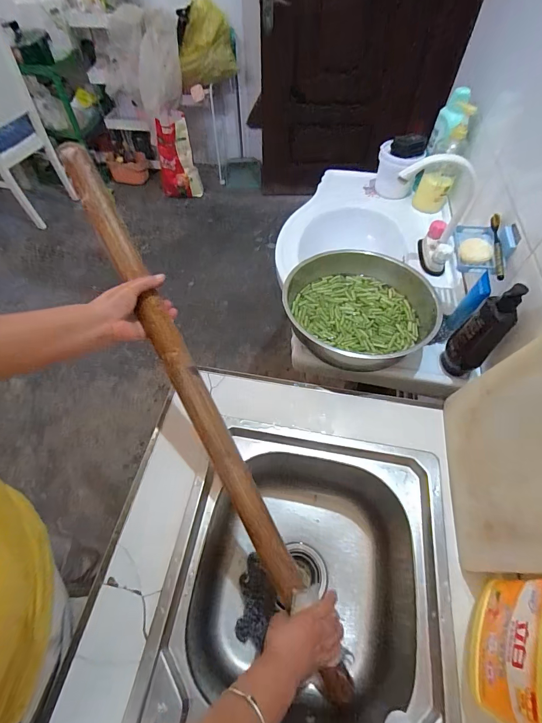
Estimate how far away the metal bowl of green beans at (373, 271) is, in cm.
71.2
